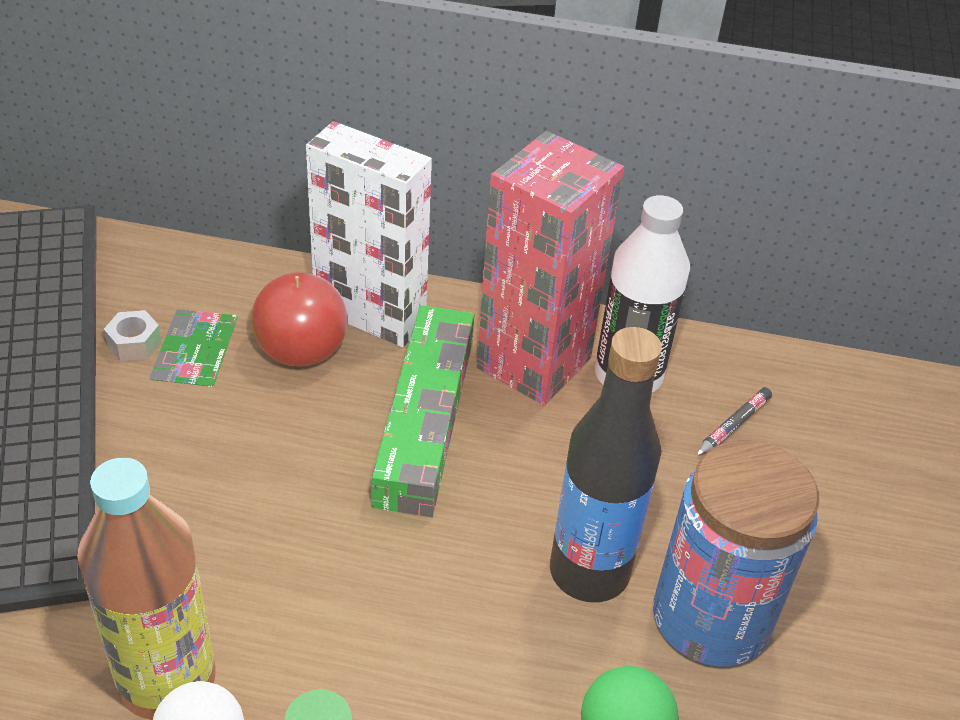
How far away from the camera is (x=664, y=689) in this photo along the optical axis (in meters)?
0.769

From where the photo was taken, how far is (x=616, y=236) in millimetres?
1407

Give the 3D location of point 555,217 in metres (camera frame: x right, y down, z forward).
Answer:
(0.054, -0.102, 0.877)

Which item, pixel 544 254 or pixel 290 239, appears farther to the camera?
pixel 290 239

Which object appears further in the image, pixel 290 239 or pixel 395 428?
pixel 290 239

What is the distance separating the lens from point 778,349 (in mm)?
1073

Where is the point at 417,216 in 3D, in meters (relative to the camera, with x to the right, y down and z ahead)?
(-0.049, -0.114, 0.966)

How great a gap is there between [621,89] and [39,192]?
0.754 metres

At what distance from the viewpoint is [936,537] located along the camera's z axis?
93.6 centimetres

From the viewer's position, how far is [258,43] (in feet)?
4.331

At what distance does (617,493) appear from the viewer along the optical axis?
31.00 inches

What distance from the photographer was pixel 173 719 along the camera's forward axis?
2.417 feet

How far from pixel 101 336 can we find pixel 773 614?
595mm

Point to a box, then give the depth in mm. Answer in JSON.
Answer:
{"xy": [545, 264], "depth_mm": 911}

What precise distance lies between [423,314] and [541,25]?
0.387 m

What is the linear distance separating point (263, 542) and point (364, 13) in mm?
621

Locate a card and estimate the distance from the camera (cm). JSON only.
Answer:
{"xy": [194, 348], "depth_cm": 103.2}

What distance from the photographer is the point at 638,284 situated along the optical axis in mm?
937

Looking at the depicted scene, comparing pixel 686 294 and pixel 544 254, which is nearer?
pixel 544 254
